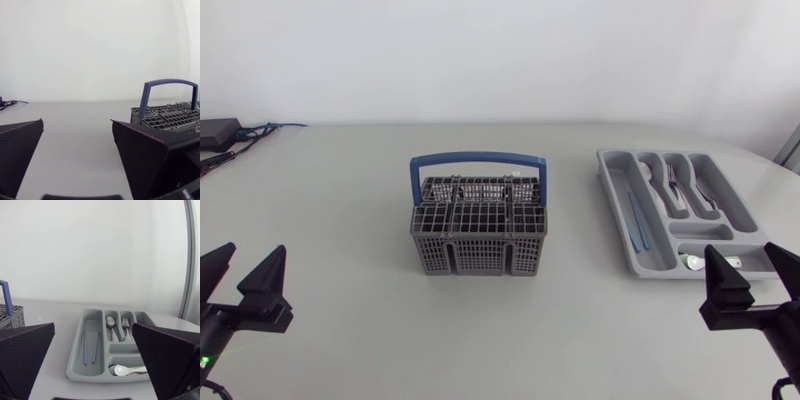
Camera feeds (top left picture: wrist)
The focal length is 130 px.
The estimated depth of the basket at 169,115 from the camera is 31.0 cm.
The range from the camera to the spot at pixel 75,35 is 68.9 cm.
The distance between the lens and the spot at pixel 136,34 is 75.0 cm.
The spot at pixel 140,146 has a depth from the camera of 6.0 cm.
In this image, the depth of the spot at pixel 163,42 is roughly 79.8 cm.
